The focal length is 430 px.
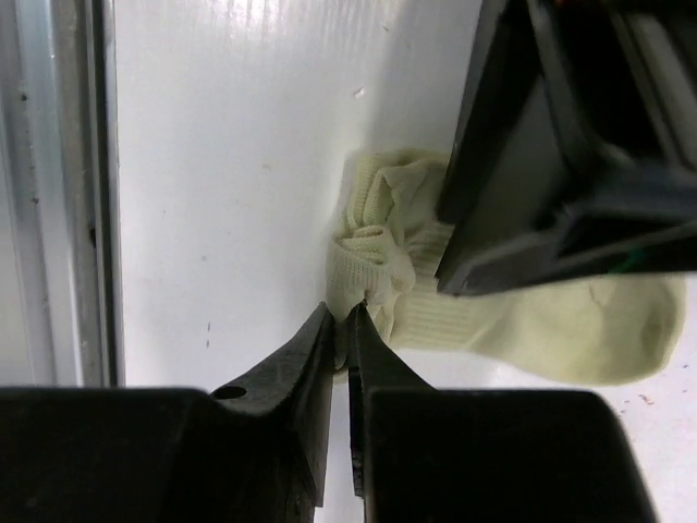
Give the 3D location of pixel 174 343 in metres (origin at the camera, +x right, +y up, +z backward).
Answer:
(-0.073, -0.034, -0.171)

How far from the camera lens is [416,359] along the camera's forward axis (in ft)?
0.570

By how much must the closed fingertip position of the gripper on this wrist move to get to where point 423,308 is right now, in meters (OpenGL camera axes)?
(0.030, 0.000, -0.010)

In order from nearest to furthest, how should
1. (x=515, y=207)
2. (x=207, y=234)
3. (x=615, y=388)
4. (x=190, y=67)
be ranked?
(x=515, y=207)
(x=190, y=67)
(x=207, y=234)
(x=615, y=388)

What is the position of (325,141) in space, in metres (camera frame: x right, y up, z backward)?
(-0.011, 0.039, -0.143)

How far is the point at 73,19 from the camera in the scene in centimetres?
12.8

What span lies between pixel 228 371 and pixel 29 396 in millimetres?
149

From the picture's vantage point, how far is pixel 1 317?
163 millimetres

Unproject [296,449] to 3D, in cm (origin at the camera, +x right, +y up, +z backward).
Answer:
(-1.2, -3.7, -8.2)

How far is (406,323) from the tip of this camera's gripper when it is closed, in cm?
2.7

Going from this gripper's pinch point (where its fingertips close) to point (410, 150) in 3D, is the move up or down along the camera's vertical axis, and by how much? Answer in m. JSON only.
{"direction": "up", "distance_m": 0.055}

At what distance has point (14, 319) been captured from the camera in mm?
164

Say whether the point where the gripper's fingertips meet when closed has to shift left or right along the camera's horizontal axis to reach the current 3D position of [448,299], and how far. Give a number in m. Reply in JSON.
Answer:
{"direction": "right", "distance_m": 0.039}

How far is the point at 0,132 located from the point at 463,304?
0.168 meters

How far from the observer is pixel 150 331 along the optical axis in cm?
16.9

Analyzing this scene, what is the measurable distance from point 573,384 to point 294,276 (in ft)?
0.380

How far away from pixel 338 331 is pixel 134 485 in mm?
106

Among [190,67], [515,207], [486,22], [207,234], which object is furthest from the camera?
[207,234]

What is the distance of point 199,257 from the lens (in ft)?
0.516

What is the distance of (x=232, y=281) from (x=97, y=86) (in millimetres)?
78

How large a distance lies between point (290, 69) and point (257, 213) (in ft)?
0.160

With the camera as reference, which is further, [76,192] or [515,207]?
[76,192]

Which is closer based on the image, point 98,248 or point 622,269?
point 622,269

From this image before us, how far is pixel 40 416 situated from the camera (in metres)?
0.033

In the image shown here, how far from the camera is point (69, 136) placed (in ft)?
0.458

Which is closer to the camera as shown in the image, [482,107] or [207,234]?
[482,107]

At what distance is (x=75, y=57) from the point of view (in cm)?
13.2
